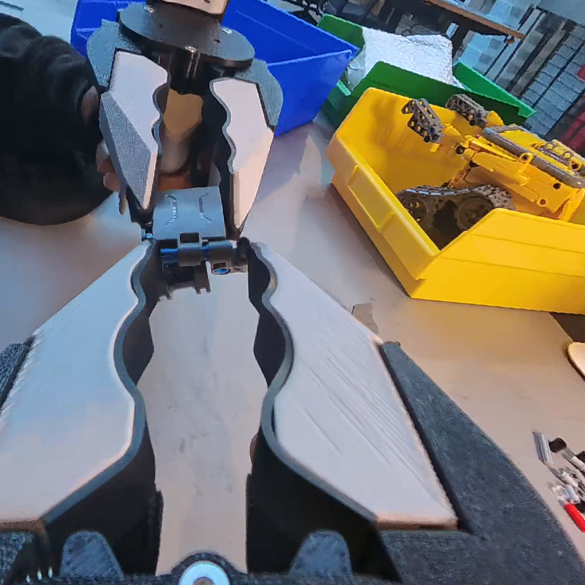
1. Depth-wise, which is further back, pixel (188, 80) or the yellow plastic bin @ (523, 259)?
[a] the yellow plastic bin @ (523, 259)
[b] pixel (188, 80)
a
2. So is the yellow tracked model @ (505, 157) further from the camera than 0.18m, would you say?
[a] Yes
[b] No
a
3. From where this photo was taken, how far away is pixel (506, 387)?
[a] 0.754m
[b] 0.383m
b
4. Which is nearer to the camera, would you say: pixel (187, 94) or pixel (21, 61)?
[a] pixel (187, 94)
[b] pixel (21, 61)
a
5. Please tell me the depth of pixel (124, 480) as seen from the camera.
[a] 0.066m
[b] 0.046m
a
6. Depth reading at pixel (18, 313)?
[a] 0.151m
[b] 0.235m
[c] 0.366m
b
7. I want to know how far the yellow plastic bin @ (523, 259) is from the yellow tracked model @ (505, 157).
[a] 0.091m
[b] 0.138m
a
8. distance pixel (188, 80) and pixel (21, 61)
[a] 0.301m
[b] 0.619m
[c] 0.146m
c
